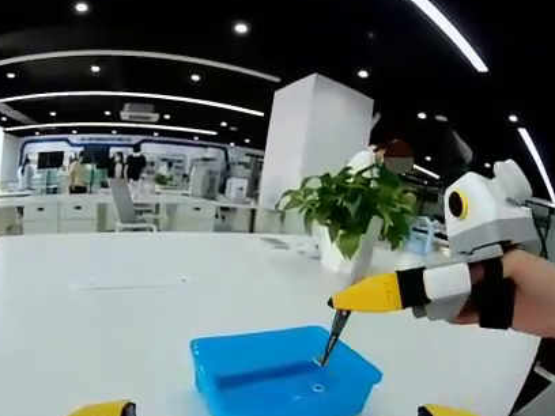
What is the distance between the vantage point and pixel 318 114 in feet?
10.477

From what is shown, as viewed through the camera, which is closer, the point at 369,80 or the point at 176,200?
the point at 176,200

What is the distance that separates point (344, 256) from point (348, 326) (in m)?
0.294

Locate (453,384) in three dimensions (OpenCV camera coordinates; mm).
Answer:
(251, 231, 288)

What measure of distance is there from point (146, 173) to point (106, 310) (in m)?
4.869

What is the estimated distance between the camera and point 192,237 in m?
1.041

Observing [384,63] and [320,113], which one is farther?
[320,113]

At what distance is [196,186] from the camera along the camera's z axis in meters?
3.330

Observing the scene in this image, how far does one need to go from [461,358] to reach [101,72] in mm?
4781

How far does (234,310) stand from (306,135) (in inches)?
113.69

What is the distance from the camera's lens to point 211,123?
195.32 inches

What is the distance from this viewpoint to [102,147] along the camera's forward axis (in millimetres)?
4535

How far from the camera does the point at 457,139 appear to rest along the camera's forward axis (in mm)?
1624

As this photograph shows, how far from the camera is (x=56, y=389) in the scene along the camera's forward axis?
0.616 ft

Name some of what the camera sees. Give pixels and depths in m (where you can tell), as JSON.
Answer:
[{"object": "tweezers", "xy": [329, 344]}, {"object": "container", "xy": [265, 390], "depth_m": 0.261}]

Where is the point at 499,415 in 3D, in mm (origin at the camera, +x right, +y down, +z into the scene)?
(291, 243, 208)

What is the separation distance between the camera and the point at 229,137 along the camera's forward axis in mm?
5059

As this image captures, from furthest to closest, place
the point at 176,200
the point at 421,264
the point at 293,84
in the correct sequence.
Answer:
the point at 293,84, the point at 176,200, the point at 421,264
